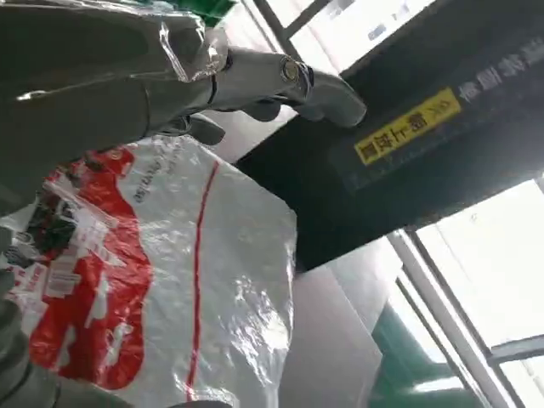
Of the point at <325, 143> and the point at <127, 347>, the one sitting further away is the point at <325, 143>.
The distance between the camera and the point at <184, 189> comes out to 37.1 cm.
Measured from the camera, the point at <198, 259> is 34.1 cm away.
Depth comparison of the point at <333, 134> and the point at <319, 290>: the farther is the point at <319, 290>.
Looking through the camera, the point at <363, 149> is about 40.3 cm away.
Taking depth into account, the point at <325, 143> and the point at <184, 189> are 16.9 cm apart.
